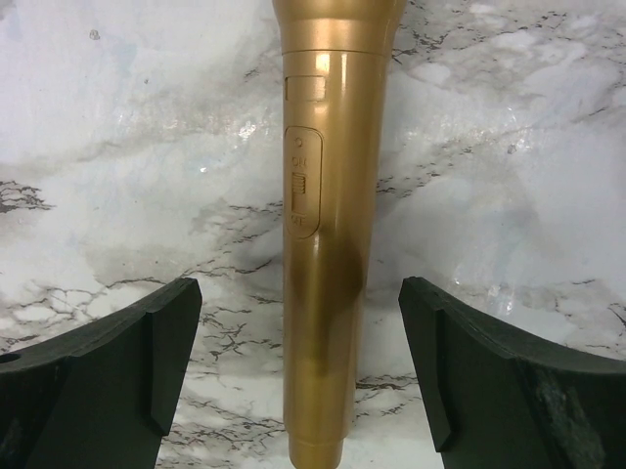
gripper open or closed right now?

The gripper is open, with a wide gap between its two fingers.

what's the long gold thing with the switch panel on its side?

It looks like a handheld microphone, with its top end out of frame.

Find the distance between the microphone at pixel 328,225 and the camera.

5.1 inches.

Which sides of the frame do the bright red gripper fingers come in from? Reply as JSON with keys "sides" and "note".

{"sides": ["lower left", "lower right"], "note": "the fingers are black, not red"}

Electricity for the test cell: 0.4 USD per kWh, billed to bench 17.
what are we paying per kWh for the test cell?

The electricity costs 0.4 USD per kWh.

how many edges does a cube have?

12 edges

